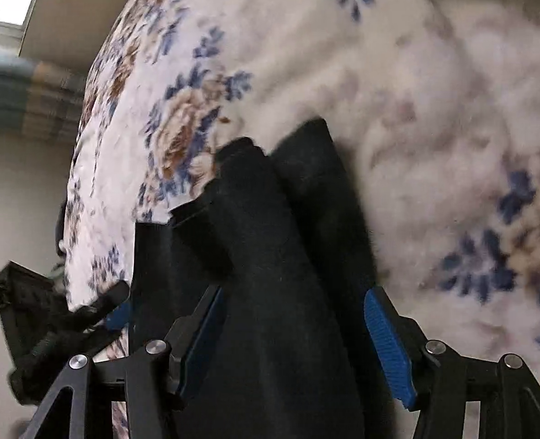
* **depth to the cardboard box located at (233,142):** Can't see any cardboard box.
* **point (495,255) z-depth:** 116 millimetres.
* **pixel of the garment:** (278,274)
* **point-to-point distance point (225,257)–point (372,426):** 167 millimetres.
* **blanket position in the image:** (457,91)
